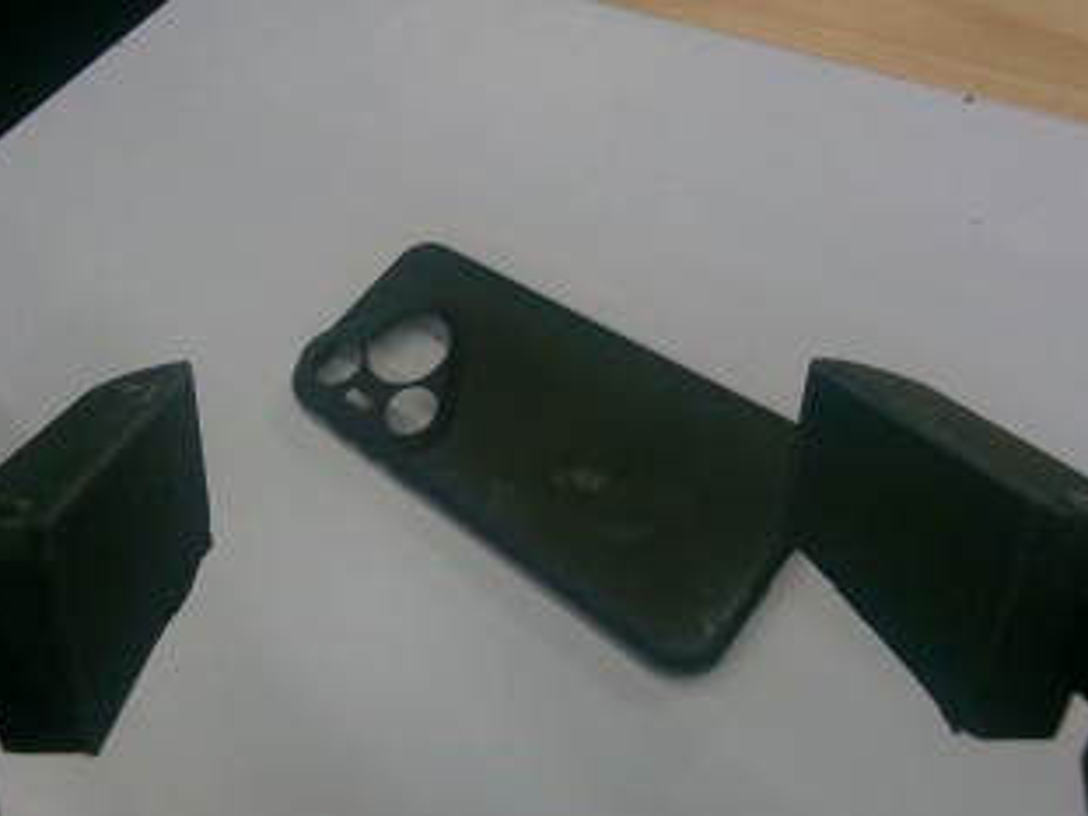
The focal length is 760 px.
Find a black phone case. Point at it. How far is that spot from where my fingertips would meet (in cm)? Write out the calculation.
Where the fingertips would meet: at (503, 464), depth: about 11.2 cm
Black phone case: at (589, 457), depth: about 22.1 cm
Forward = object depth - fingertip depth = 22.1 - 11.2 = 10.9 cm
Right of the fingertips: about 3.4 cm
Down from the fingertips: about 0.4 cm
Distance = sqrt(forward^2 + right^2 + down^2) = sqrt(10.9^2 + 3.4^2 + 0.4^2) = 11.4 cm
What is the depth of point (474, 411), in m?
0.239
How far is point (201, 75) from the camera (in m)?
0.393
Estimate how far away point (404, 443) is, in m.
0.238
